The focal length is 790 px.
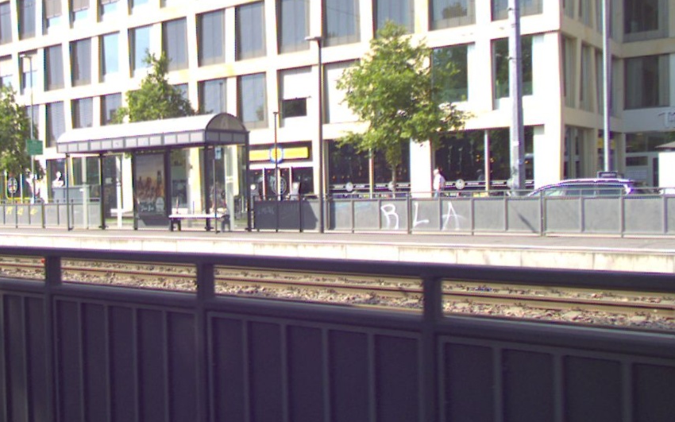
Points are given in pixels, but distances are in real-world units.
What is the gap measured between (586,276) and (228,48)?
3335 cm

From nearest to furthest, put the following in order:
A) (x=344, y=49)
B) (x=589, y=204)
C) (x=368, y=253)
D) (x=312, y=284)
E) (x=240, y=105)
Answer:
(x=312, y=284) < (x=368, y=253) < (x=589, y=204) < (x=344, y=49) < (x=240, y=105)

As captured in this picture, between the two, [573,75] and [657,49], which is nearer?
[573,75]

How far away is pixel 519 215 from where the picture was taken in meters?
17.3

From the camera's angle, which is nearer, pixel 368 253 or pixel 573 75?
pixel 368 253

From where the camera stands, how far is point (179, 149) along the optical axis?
2170cm

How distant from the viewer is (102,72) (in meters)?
48.6

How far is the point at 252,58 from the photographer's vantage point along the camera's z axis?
42.3 metres

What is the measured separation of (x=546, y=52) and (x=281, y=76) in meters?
13.1

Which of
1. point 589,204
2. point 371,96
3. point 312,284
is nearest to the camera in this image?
point 312,284

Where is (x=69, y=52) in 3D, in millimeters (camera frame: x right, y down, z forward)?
(-17376, -10083, 49519)

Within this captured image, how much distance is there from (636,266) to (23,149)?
1477 inches

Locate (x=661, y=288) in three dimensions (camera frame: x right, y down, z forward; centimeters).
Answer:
(402, 96, 1114)

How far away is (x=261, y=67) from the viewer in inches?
1643

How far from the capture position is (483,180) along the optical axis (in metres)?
39.1

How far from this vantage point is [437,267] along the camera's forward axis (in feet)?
44.3

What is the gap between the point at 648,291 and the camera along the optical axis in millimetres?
11208

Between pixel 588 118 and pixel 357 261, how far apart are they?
27.0 m

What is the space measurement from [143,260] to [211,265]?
2073 mm

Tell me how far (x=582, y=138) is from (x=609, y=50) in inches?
226

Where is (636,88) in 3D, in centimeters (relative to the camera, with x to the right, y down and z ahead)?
(1482, -606, 4421)

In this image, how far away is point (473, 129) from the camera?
36.4 metres

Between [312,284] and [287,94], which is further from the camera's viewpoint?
[287,94]
